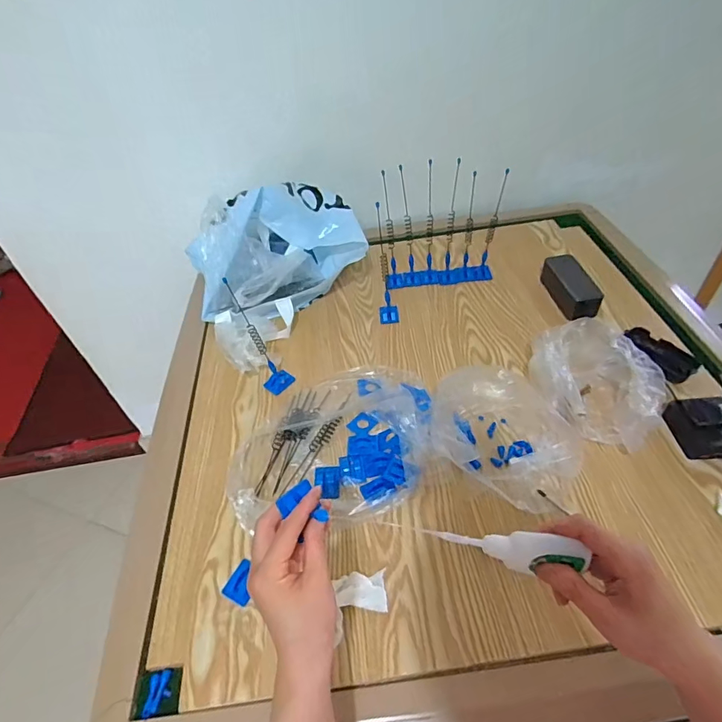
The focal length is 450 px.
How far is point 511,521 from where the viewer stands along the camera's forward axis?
0.562 metres

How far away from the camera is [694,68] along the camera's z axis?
1.123 metres

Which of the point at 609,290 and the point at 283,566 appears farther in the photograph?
the point at 609,290

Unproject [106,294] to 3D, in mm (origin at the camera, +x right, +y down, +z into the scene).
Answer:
(-691, -181, 1228)

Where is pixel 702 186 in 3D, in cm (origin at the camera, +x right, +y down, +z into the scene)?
(93.2, -47.7, 123.4)

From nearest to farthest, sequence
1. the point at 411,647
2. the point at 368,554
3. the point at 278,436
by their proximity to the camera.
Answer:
1. the point at 411,647
2. the point at 368,554
3. the point at 278,436

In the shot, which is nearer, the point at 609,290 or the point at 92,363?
the point at 609,290

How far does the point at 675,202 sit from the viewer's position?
1293 millimetres

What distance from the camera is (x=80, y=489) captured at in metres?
1.938

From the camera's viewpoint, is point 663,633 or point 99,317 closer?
point 663,633

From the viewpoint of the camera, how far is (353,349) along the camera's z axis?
2.591 ft

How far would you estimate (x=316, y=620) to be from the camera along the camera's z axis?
1.121 feet

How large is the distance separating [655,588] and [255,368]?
0.619m

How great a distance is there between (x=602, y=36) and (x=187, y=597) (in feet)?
5.357

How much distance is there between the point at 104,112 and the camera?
0.971 meters

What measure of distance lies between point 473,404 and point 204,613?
423 mm

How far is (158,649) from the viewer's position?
498 millimetres

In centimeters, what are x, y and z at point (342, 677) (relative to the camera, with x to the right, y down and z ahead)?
(-1.9, 32.7, 46.6)

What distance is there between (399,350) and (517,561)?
0.480m

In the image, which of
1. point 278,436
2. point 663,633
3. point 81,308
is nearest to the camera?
point 663,633

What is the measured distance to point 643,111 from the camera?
1271 millimetres

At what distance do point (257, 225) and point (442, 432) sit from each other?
0.569 meters

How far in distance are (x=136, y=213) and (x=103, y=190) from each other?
0.084 m
